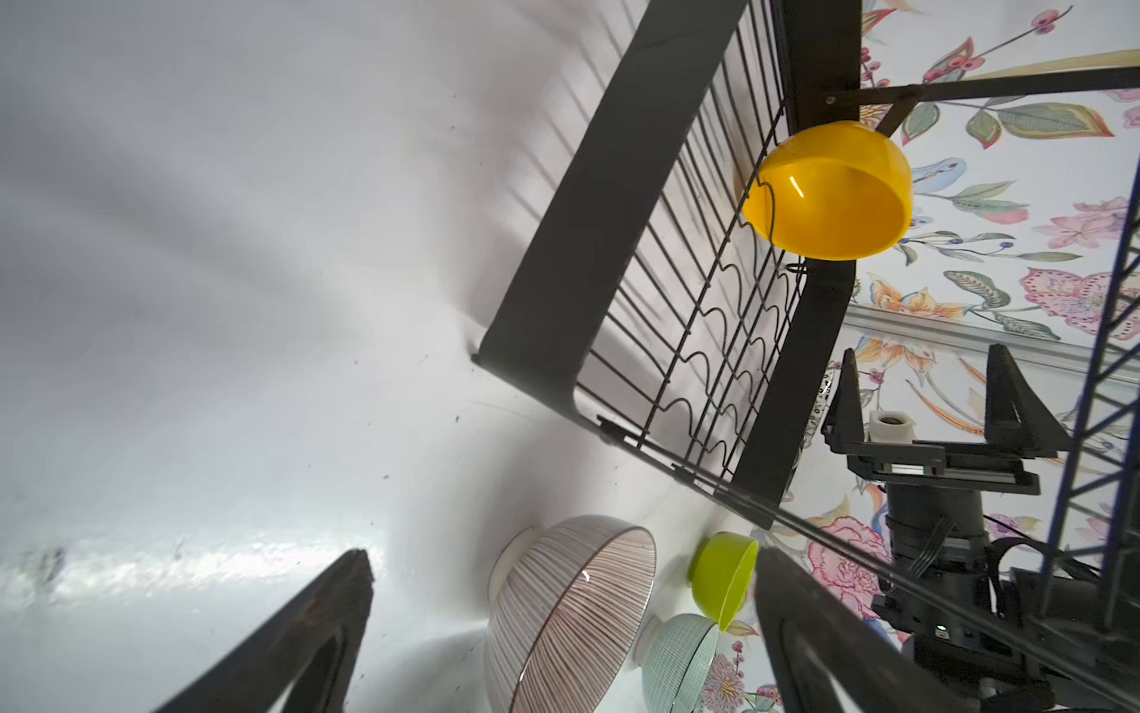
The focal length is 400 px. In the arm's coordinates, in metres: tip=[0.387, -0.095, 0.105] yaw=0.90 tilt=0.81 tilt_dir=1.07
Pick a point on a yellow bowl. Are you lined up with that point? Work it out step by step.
Yellow bowl: at (833, 182)
Where the gripper would land if it went straight down: (382, 427)
Gap right in the picture ≈ 0.329 m
Gap up in the picture ≈ 0.089 m
Picture right, in the arm's axes = (cos(yaw), sin(yaw)) = (cos(0.90), sin(0.90)) = (0.622, 0.783)
Picture up, in the arm's axes = (-sin(yaw), cos(yaw)) = (-0.783, 0.622)
Move = gap right × picture right + gap up × picture up = 0.329 × (0.622, 0.783) + 0.089 × (-0.783, 0.622) = (0.135, 0.313) m
Goal = tip + move = (0.387, -0.095) + (0.135, 0.313) = (0.522, 0.218) m
Distance to move = √(0.135² + 0.313²) = 0.341 m
Lined up (within 0.02 m)? 0.341 ≥ 0.02, so no
